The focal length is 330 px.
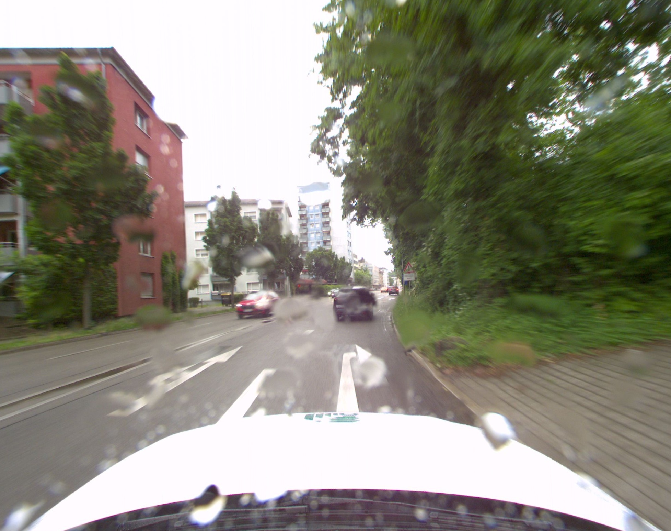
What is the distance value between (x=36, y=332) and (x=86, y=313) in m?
2.54

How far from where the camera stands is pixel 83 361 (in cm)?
762

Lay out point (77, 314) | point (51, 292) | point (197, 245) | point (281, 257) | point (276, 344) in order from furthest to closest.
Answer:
point (197, 245), point (281, 257), point (77, 314), point (51, 292), point (276, 344)

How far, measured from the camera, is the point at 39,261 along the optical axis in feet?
47.9

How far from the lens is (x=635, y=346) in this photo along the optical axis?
16.7 ft

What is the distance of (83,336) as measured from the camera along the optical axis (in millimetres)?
12960

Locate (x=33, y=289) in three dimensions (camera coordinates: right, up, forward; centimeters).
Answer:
(-1366, -110, 1459)

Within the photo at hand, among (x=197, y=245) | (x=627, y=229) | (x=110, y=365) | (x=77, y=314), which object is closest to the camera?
(x=627, y=229)

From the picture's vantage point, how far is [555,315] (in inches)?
235

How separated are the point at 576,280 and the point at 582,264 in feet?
2.01

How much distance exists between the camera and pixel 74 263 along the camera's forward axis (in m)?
13.2

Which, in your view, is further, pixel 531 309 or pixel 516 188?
pixel 516 188

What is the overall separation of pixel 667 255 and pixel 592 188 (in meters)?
1.75

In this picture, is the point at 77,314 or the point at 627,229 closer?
the point at 627,229

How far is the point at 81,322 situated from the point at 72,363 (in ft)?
38.2

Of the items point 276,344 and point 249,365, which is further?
point 276,344

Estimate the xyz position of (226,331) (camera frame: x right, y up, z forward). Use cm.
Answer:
(-409, -244, 1217)

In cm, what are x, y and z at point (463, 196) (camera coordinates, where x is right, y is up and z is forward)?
(286, 151, 767)

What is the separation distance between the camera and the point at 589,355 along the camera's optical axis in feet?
16.8

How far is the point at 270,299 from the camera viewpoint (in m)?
19.8

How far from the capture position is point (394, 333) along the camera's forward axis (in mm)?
10547

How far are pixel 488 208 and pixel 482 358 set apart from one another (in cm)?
319

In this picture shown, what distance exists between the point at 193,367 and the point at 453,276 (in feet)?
23.5
